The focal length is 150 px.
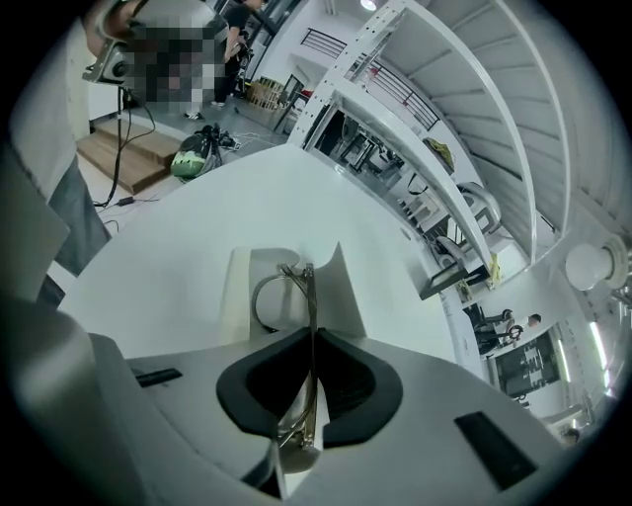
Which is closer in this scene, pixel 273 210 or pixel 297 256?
pixel 297 256

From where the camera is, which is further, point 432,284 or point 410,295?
point 432,284

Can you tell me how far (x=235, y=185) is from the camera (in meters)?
0.185

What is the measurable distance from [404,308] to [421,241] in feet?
4.157

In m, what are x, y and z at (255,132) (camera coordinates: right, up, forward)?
(-0.827, 1.651, 1.651)

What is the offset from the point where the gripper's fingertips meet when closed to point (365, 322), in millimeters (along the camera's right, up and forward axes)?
(69, -34, 64)

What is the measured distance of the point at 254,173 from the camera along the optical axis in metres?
0.225

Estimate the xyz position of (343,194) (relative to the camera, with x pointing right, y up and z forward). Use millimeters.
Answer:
(74, 155, 377)

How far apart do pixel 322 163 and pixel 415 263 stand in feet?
1.432

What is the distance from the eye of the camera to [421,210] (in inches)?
124.11

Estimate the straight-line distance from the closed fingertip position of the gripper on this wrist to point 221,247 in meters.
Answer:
0.102

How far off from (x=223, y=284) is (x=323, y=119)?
112.1 cm

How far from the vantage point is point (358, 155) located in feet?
10.440

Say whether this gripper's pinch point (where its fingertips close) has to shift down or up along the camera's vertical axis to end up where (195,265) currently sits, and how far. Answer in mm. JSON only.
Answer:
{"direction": "up", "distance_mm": 42}

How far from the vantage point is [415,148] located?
40.6 cm

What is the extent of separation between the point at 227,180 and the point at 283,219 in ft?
0.333

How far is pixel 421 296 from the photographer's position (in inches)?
10.91

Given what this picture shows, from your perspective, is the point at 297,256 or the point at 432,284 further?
the point at 432,284

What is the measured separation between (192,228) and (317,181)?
295mm

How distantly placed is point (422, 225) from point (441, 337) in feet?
12.645

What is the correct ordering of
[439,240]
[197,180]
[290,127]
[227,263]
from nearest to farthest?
[227,263], [197,180], [439,240], [290,127]

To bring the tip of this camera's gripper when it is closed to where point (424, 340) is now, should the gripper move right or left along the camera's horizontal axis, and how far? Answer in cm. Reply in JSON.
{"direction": "right", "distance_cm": 20.1}

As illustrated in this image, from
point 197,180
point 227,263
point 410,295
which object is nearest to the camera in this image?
point 227,263

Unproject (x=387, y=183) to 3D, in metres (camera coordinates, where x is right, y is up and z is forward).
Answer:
(2.263, 2.177, 4.173)

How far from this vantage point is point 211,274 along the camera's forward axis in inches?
4.34

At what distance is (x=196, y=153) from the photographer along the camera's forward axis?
33.35 inches

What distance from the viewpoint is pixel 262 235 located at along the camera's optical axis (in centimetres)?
16.2
